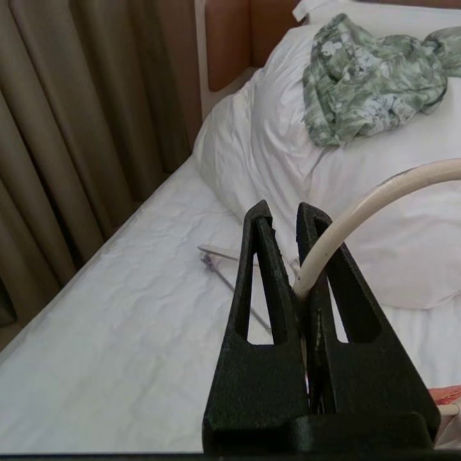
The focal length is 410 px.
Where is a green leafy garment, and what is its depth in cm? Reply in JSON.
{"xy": [374, 80], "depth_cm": 90.5}
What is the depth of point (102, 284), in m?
1.045
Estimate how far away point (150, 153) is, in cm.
206.4
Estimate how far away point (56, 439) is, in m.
0.758
